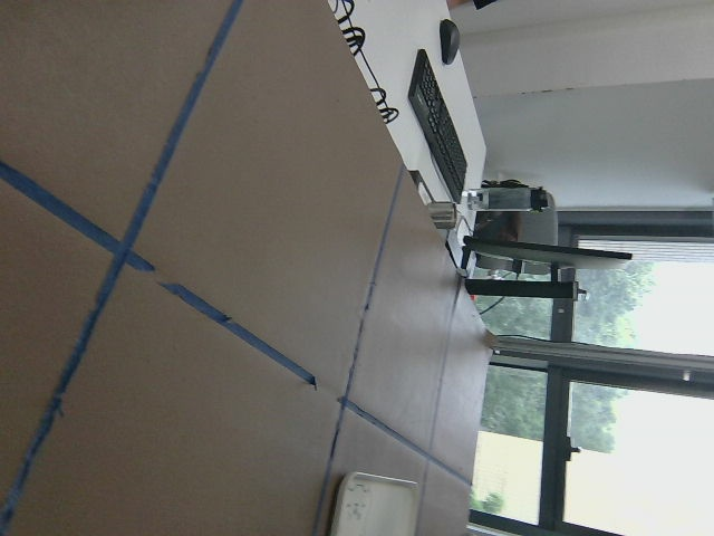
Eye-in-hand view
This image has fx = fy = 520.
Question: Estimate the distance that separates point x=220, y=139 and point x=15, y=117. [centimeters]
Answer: 17.9 centimeters

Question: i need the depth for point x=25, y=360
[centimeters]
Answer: 31.8 centimeters

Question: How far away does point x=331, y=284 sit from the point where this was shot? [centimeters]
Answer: 65.7 centimeters

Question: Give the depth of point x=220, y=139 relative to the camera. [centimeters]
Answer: 46.3 centimeters

